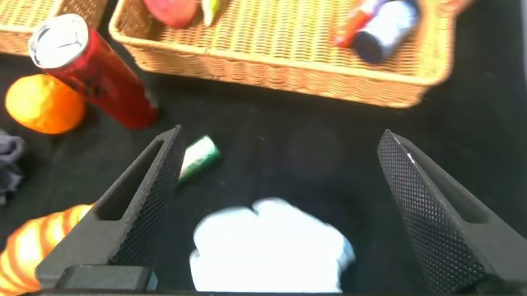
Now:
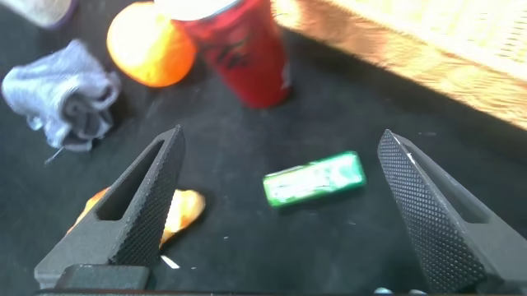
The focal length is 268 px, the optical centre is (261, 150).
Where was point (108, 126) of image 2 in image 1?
[19, 177]
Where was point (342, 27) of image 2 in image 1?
[178, 61]
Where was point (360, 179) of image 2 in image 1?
[217, 152]
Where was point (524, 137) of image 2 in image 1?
[305, 98]
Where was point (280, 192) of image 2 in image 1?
hidden
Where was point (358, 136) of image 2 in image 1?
[213, 126]
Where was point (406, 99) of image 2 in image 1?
[235, 95]
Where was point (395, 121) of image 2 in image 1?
[233, 110]
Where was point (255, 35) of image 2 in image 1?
[105, 72]
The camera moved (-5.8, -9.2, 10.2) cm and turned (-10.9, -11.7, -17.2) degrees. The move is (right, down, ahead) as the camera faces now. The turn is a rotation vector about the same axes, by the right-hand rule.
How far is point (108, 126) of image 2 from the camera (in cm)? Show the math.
Match in image 1: (19, 177)
Lens distortion: small
With the camera's turn undone = (19, 177) rotated by (10.9, 11.7, 17.2) degrees = (109, 70)
Disparity in y = 70 − 126 = -56 px
Pixels from centre = 70 − 150 = -80 px
Depth = (focal length × move down − pixels from centre × move ahead) ÷ disparity = (268 × (-9.2) − (-80) × 10.2) ÷ (-56) = (-2465.6 − (-816)) ÷ (-56) = -1649.6 ÷ (-56) = 29.5 cm
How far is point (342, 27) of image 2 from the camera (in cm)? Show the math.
Match in image 1: (178, 61)
Lens distortion: small
With the camera's turn undone = (178, 61) rotated by (10.9, 11.7, 17.2) degrees = (269, -10)
Disparity in x = 269 − 342 = -73 px
Pixels from centre = 269 − 261 = 8 px
Depth = (focal length × move right − pixels from centre × move ahead) ÷ disparity = (268 × (-5.8) − 8 × 10.2) ÷ (-73) = (-1554.4 − 81.6) ÷ (-73) = -1636 ÷ (-73) = 22.4 cm
